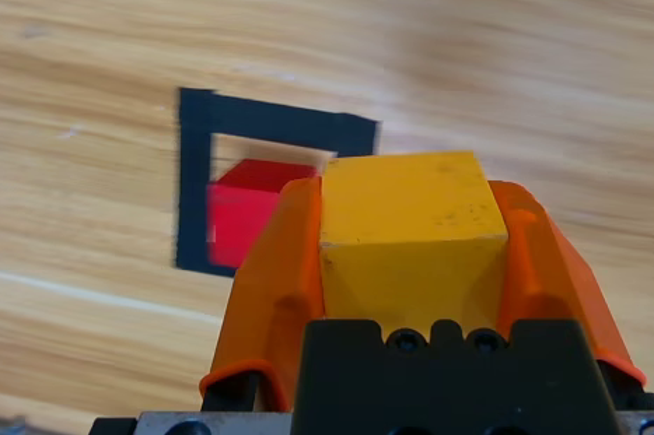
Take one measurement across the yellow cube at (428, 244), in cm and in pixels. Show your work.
Real size ≈ 3.8 cm
Opposite edges: (321, 244), (504, 244)
Size in the image = 504 - 321 = 183 px
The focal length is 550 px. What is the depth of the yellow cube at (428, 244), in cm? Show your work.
Distance from the camera = focal length · real size / size in the image = 550 · 3.8 / 183 = 11.4 cm
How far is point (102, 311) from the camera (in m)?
0.32
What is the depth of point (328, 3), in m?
0.25
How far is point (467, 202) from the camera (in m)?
0.12
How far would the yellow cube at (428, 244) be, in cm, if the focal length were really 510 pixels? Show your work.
Distance from the camera = focal length · real size / size in the image = 510 · 3.8 / 183 = 10.6 cm
